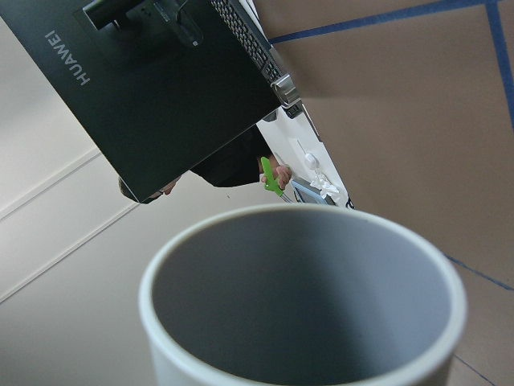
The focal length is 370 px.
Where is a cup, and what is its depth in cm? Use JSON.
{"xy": [283, 293], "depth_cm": 15.5}
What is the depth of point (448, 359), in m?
0.087
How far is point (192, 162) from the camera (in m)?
0.667
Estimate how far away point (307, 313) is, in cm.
15.8
